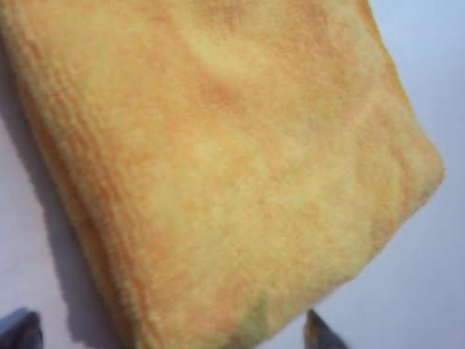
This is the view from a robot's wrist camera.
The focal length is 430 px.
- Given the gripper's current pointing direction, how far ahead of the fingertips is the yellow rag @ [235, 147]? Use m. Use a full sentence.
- Depth-wise, along the approach, the yellow rag @ [235, 147] lies in front of the fingers by 0.048 metres.
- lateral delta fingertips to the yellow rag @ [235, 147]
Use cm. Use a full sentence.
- Seen from the wrist camera, the yellow rag @ [235, 147] is offset from the fingertips by 1.6 centimetres to the right.
